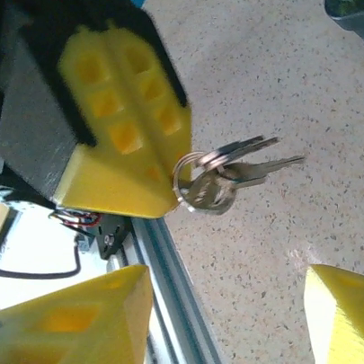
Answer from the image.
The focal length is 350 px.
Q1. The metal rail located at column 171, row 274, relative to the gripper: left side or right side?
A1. Left

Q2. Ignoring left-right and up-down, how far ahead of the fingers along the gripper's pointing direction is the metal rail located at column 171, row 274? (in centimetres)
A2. Roughly 19.5cm

